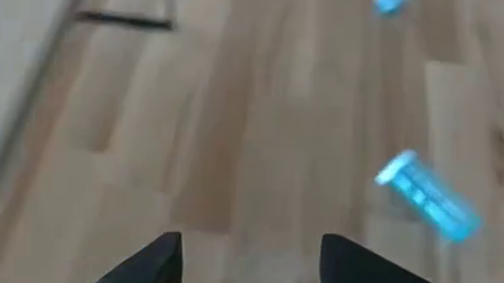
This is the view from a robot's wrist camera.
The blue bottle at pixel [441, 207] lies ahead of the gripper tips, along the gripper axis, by 15.4 centimetres.
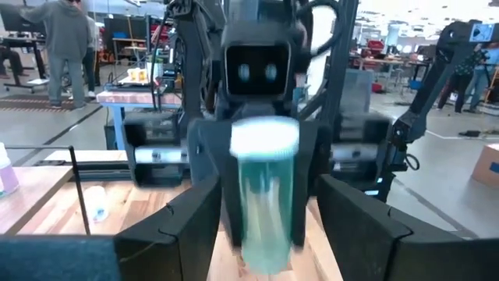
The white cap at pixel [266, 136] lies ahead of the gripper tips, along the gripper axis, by 0.5 centimetres.
